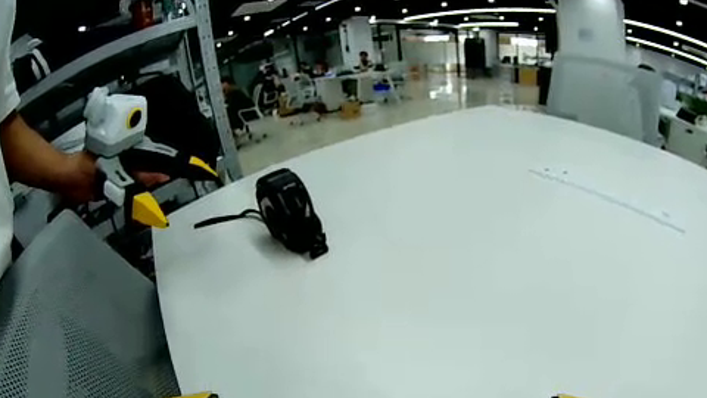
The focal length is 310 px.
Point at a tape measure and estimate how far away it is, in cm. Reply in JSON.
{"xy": [290, 211], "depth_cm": 33.9}
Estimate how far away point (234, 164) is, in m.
1.123
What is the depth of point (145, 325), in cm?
27.3
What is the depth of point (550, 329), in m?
0.208
